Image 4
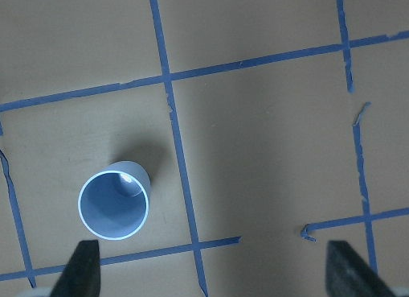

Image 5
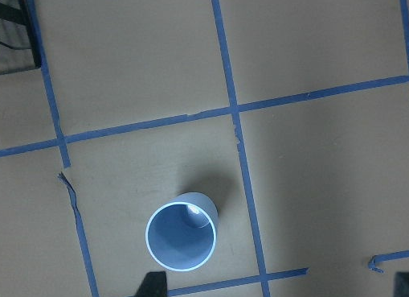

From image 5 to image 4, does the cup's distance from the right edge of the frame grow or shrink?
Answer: grow
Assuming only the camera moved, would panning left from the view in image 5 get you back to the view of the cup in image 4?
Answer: no
